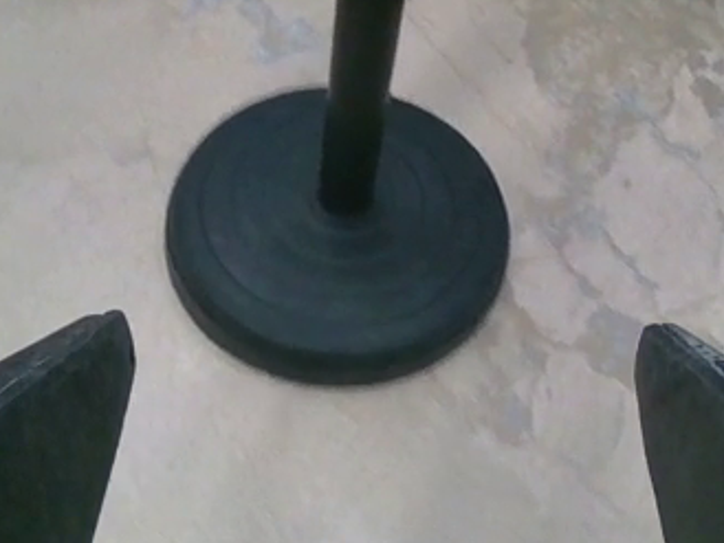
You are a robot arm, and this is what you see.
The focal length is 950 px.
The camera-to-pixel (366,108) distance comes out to 0.255 meters.
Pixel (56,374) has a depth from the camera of 0.124 meters.
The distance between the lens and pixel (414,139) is 0.320 meters.
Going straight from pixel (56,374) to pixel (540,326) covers 0.202 meters.
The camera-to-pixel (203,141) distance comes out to 0.317 meters.
